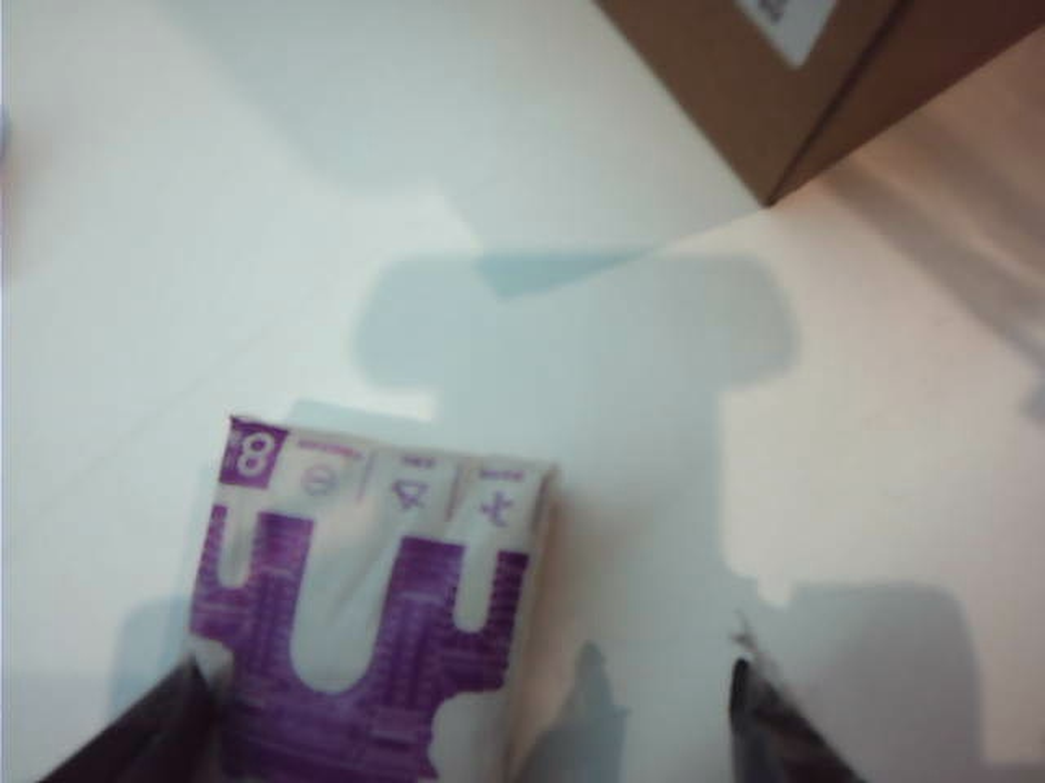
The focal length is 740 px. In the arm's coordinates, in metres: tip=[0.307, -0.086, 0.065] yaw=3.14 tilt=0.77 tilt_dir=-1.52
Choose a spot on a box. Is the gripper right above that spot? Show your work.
Box: at (789, 82)
Where the gripper would land: (469, 685)
Gap right in the picture: about 0.047 m
Gap up in the picture: about 0.092 m
Picture right, in the arm's axes = (cos(yaw), sin(yaw)) = (cos(3.14), sin(3.14)) = (-1.000, 0.002)
Picture up, in the arm's axes = (-sin(yaw), cos(yaw)) = (-0.002, -1.000)
Move = gap right * picture right + gap up * picture up = 0.047 * (-1.000, 0.002) + 0.092 * (-0.002, -1.000) = (-0.047, -0.092) m
New position = tip + move = (0.307, -0.086) + (-0.047, -0.092) = (0.260, -0.178) m
Length of the move = sqrt((-0.047)^2 + (-0.092)^2) = 0.103 m
Lined up (within 0.02 m)? 0.103 >= 0.02, so no
